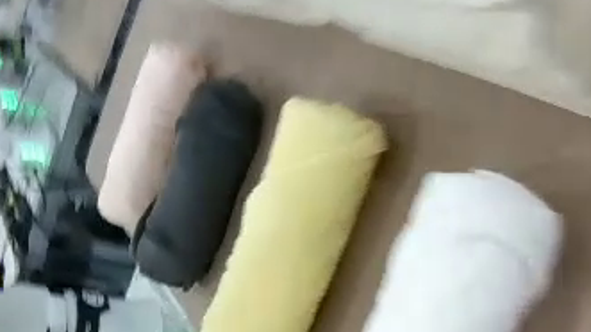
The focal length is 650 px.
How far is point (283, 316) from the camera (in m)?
0.465
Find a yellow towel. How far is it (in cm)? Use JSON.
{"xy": [304, 206], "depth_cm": 44.5}
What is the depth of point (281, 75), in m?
0.622
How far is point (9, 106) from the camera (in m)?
2.698
